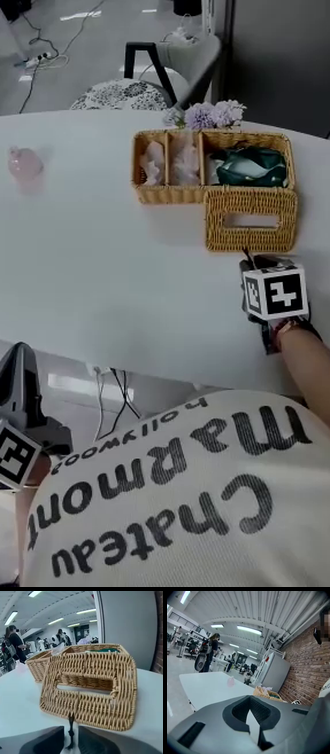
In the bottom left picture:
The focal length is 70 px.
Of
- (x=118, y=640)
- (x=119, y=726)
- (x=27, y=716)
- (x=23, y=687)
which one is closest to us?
(x=119, y=726)

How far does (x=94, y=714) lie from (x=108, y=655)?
0.341 ft

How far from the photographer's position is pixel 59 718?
117 millimetres

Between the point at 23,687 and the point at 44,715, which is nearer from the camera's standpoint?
the point at 44,715

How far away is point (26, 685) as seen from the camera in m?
0.258

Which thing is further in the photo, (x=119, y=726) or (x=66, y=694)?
(x=66, y=694)

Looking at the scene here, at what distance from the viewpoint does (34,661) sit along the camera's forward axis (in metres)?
0.201

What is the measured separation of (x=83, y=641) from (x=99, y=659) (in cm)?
17.3

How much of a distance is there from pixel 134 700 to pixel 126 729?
1.88 inches

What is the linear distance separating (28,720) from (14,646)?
1.672 m

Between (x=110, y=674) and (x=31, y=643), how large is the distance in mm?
2116

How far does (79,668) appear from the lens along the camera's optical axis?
140mm

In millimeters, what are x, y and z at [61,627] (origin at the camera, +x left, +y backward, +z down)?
(1289, -4813, -3197)

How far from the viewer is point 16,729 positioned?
0.086 meters

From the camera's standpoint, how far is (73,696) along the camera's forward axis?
0.400 feet

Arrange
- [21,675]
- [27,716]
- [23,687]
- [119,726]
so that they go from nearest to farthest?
[119,726]
[27,716]
[23,687]
[21,675]

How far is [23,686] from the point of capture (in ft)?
0.823

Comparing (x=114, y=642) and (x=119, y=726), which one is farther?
(x=114, y=642)

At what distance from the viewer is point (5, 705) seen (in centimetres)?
15.2

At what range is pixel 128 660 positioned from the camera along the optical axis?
121 millimetres

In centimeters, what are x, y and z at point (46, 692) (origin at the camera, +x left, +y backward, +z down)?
(7.4, -13.9, 4.0)

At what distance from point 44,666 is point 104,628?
69.8cm

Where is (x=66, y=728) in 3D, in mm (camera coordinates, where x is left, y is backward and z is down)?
(25, -107, 101)
